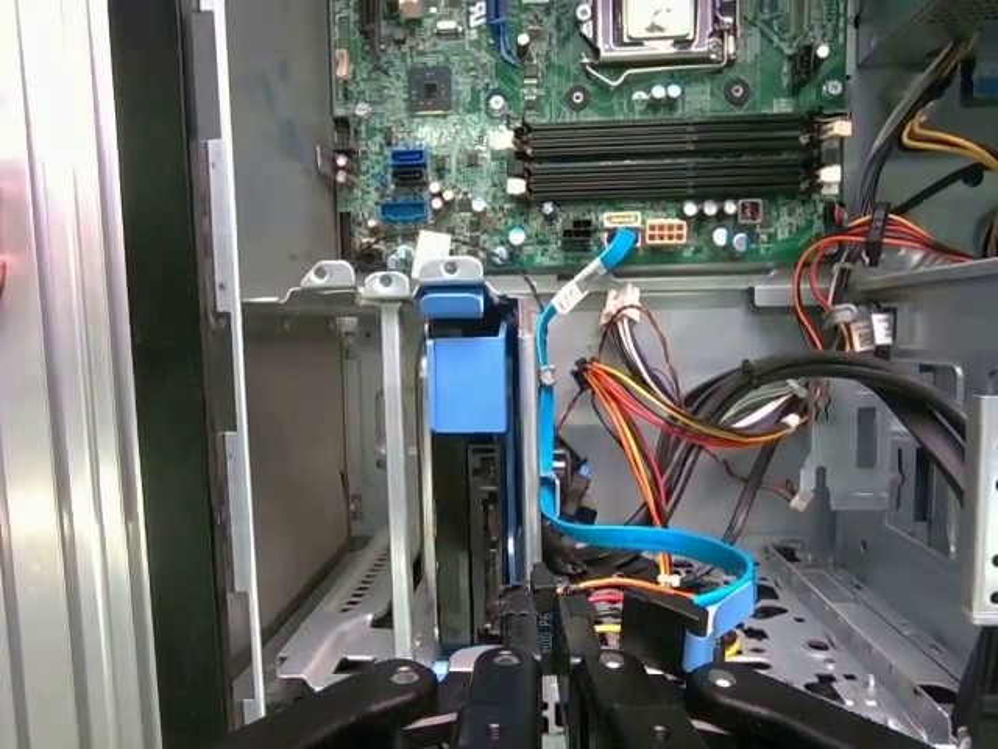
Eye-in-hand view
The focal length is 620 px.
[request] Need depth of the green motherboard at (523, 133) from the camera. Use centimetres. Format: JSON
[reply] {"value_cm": 28.8}
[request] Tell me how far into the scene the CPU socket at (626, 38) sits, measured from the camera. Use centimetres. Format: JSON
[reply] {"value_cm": 29.2}
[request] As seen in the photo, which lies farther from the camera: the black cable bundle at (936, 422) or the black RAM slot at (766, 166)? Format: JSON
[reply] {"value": "black RAM slot"}
